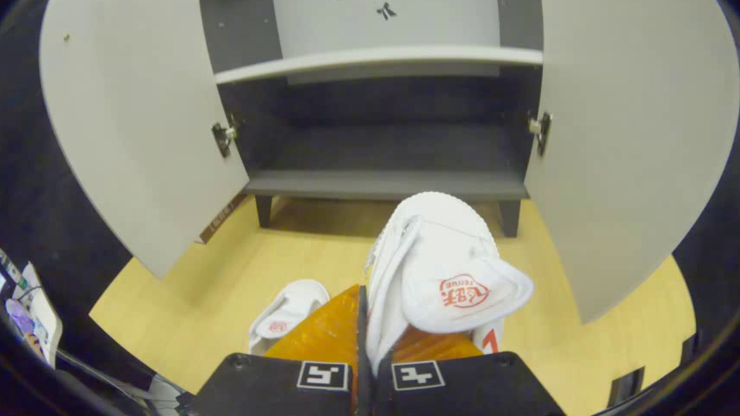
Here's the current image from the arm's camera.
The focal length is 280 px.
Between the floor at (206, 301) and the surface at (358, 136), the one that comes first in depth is the floor at (206, 301).
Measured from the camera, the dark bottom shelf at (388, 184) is 41.5 centimetres away.
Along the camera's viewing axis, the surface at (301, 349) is 8.9 centimetres out.
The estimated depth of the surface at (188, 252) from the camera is 48.7 centimetres.
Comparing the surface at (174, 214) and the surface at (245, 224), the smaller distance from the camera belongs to the surface at (174, 214).
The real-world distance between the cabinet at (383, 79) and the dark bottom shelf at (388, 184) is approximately 32.9 centimetres.
